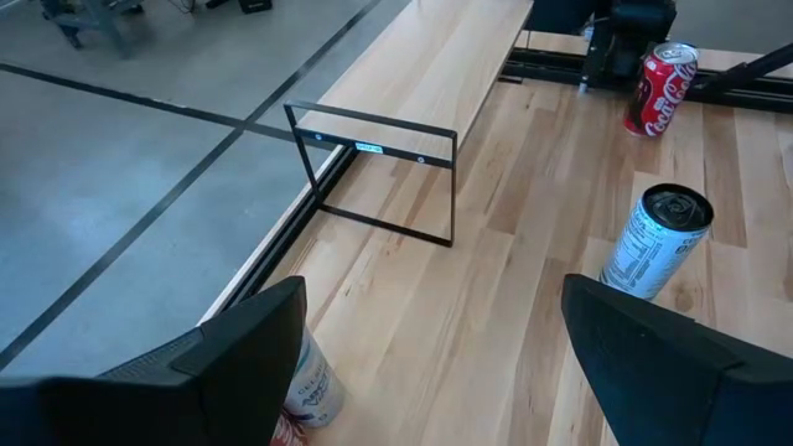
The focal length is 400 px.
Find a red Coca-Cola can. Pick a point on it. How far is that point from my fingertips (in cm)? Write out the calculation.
Where the fingertips would meet: at (436, 296), depth ≈ 11.0 cm
Red Coca-Cola can: at (670, 62), depth ≈ 53.4 cm
Ahead = object depth - fingertip depth = 53.4 - 11.0 = 42.4 cm
Right of the fingertips ≈ 35.5 cm
Down from the fingertips ≈ -24.0 cm
Total distance = √(ahead² + right² + down²) = √(42.4² + 35.5² + (-24.0)²) = 60.3 cm
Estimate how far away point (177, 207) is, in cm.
181.8
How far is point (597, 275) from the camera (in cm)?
47.7
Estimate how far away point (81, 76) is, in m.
2.681
